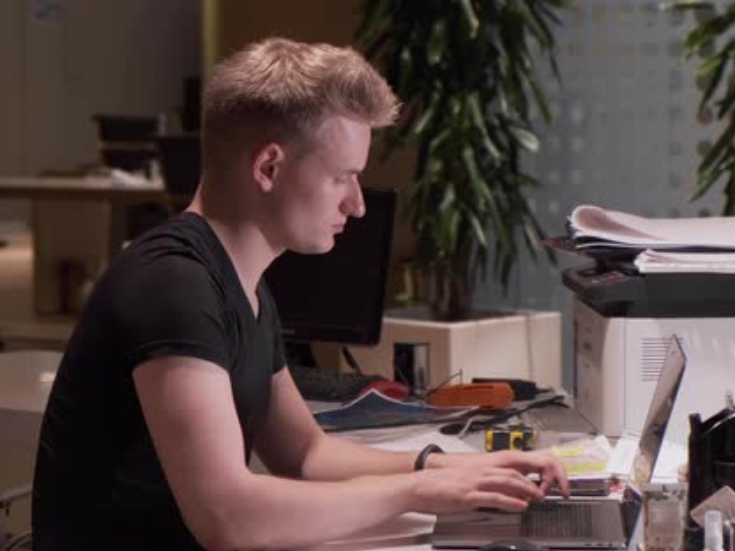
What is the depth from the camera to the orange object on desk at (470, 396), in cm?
350.0
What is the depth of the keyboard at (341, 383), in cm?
379.9
